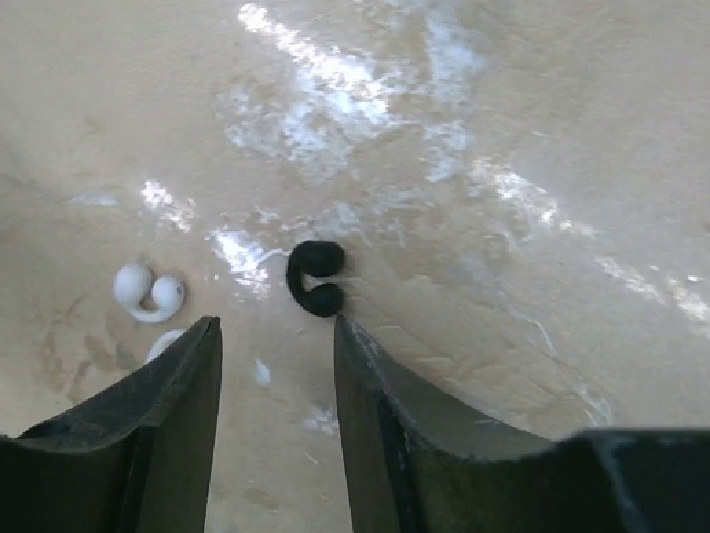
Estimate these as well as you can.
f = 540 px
Question: How far ahead of your fingertips is the small black earbud, counting only the way the gripper faces (cm)? Leave out the unit.
Answer: 4.2

Question: teleop check: sideways distance from claw to the small black earbud (cm)?
Answer: right by 1.3

